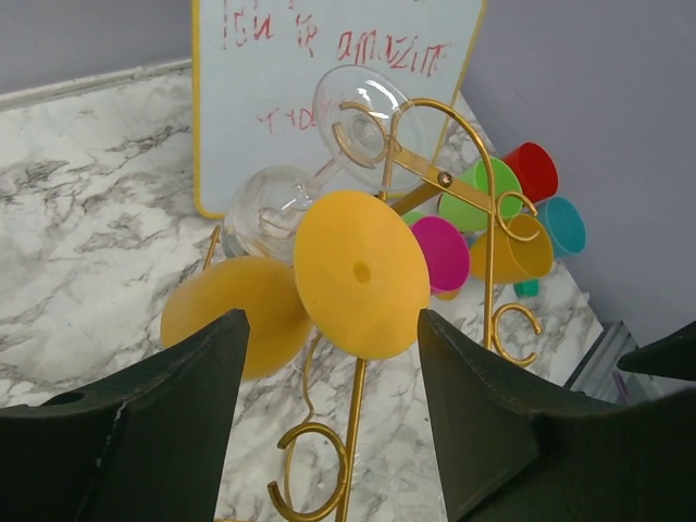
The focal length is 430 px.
Operator: distance from camera to the spot at column 408, row 196?
Robot: 262 millimetres.
Operator: distance from camera to the spot at column 342, row 248?
Robot: 181 millimetres.
Operator: distance from camera to the spot at column 175, row 91?
Robot: 539 millimetres.
Operator: distance from camera to the spot at column 216, row 385?
Robot: 115 millimetres.
Operator: distance from camera to the spot at column 311, row 231?
Robot: 174 millimetres.
Operator: distance from camera to the spot at column 484, row 63?
Robot: 806 millimetres.
Operator: Tell me the distance between the spot at column 342, row 248 and the spot at column 360, row 462.
Robot: 422 millimetres.
Operator: Let me know the depth of the spot at column 360, row 462.
Robot: 522 millimetres.
